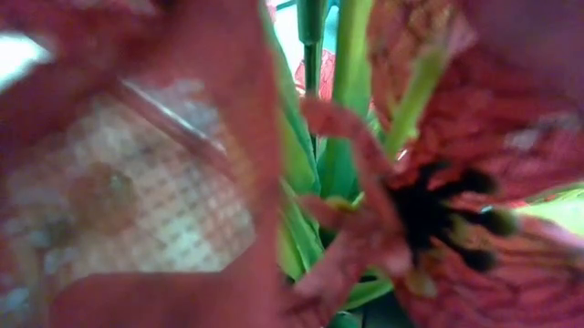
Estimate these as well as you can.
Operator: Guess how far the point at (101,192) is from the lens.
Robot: The camera is 366 millimetres from the point at (101,192).
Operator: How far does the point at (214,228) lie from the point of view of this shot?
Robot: Roughly 387 millimetres from the viewpoint.
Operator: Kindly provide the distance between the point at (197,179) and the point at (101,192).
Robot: Looks like 118 millimetres.
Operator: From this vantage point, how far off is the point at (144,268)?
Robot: 331 millimetres or so.
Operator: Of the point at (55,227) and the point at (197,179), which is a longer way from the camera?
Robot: It's the point at (197,179).
